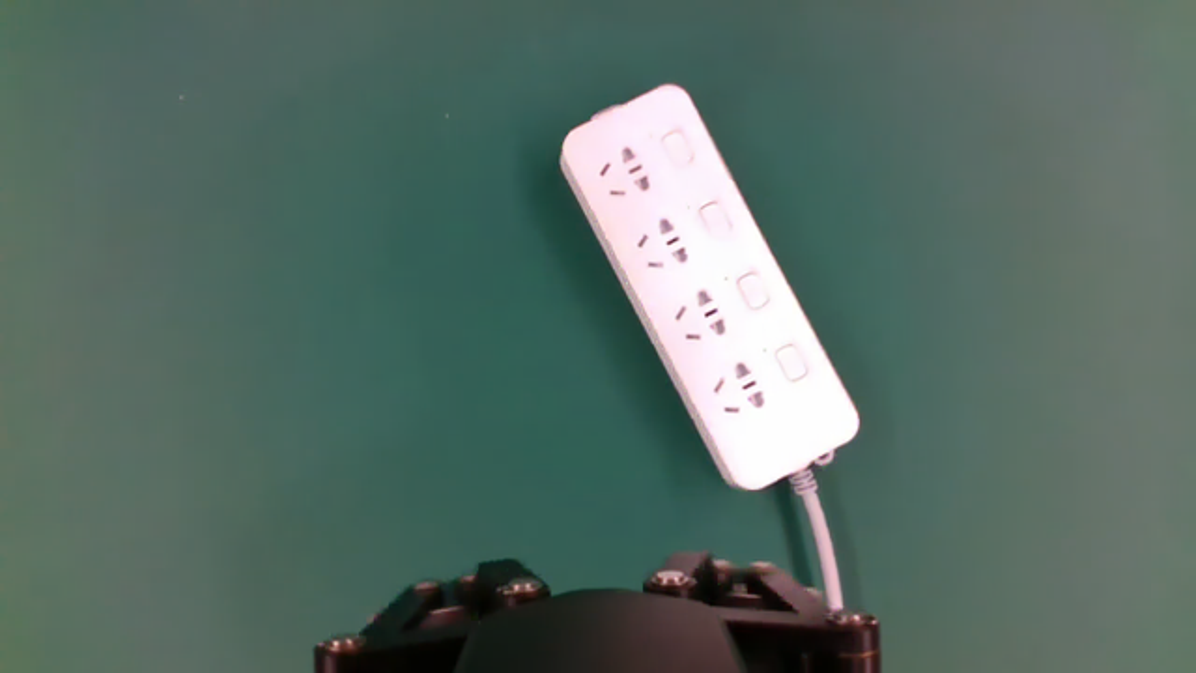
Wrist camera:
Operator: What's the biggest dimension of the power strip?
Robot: 210 mm.
